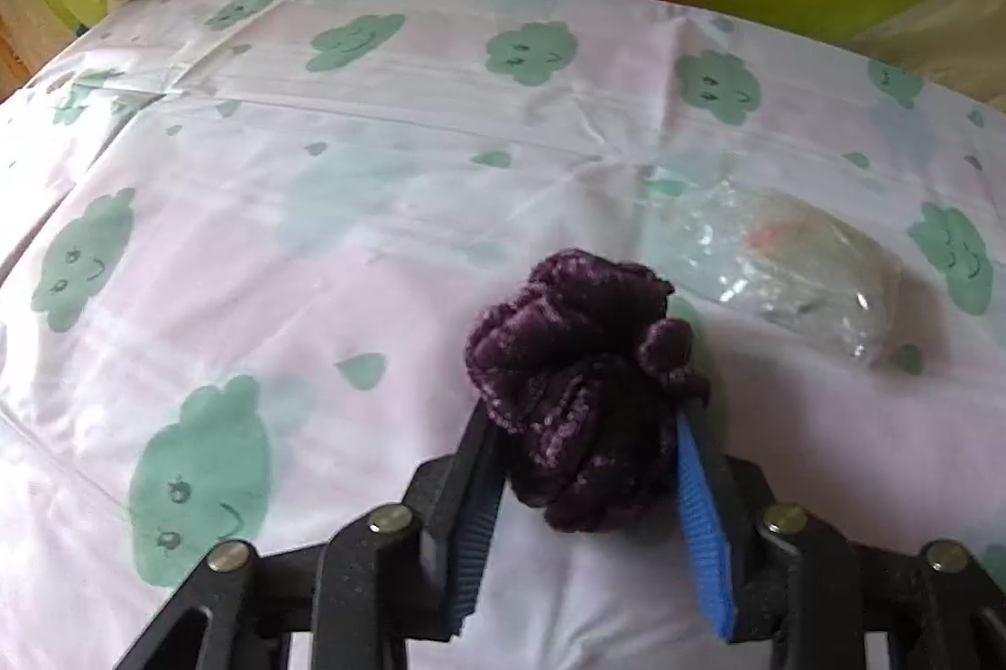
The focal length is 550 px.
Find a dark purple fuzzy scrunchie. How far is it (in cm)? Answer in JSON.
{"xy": [580, 366], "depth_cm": 10.9}
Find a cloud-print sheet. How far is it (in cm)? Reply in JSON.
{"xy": [198, 280], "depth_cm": 14.7}
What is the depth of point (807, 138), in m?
0.232
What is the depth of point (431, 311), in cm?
15.0
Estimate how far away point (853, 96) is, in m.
0.264
